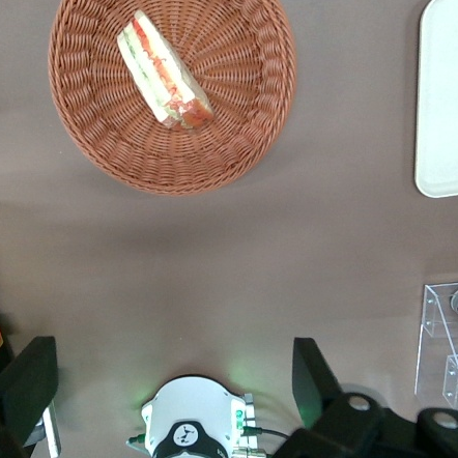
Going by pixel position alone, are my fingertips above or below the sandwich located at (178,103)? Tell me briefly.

In the photo, the fingertips are below the sandwich located at (178,103).

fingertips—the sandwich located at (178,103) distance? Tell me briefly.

I estimate 299 millimetres.

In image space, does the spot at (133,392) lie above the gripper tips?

No.

